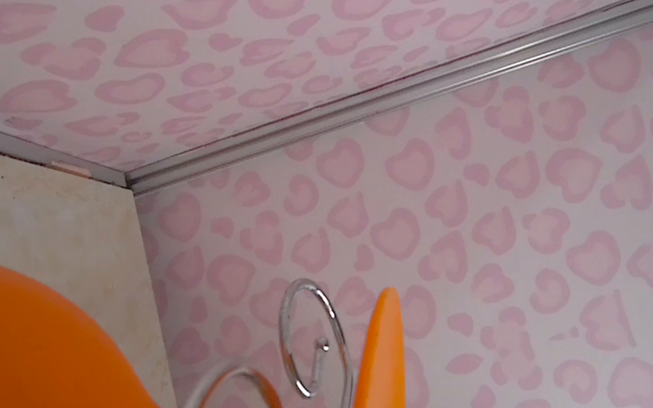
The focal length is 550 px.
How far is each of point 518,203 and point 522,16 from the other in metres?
0.240

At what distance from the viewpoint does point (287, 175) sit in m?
0.844

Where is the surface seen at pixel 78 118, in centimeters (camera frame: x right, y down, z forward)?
(-27.9, -9.0, 63.1)

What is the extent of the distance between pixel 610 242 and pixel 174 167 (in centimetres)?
64.5

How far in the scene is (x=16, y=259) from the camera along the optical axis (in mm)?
546

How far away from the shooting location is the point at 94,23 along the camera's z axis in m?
0.474

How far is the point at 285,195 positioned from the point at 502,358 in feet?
1.270

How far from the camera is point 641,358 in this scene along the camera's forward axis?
742mm

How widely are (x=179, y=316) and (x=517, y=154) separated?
55.6cm

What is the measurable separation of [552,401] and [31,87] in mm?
734

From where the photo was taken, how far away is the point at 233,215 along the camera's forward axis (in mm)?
852

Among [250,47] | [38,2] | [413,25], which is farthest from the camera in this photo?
[413,25]

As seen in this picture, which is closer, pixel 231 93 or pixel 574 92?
pixel 231 93

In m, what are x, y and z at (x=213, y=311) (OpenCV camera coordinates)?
(-0.171, 0.155, 0.843)

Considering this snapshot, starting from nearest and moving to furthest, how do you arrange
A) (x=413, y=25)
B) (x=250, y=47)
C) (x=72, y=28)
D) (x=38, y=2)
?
(x=38, y=2)
(x=72, y=28)
(x=250, y=47)
(x=413, y=25)

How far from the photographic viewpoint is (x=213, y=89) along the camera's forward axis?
2.162 ft

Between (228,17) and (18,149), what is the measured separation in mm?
282

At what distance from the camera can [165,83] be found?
0.613 m

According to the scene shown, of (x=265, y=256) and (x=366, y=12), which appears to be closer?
(x=366, y=12)

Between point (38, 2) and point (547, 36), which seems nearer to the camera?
point (38, 2)

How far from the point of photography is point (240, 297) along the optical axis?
2.751 ft

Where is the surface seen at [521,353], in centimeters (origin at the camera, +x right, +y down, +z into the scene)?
(27.7, 19.9, 76.7)

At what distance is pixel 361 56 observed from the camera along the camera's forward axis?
27.26 inches
